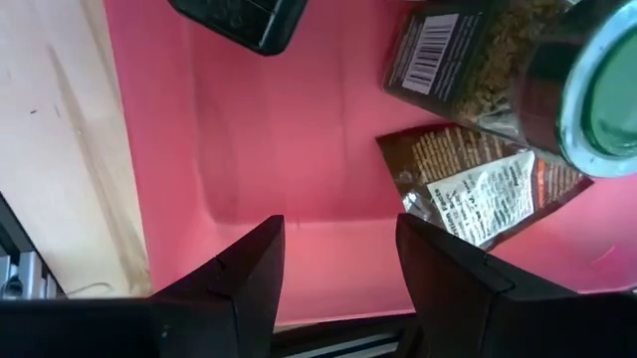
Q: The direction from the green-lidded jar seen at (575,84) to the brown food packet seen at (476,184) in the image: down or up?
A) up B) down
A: B) down
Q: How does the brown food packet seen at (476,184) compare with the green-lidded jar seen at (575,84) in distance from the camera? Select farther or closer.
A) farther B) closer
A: A) farther
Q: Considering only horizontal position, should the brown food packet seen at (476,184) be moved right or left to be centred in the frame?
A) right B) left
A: B) left
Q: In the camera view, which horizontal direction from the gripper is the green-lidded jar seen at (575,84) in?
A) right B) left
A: A) right
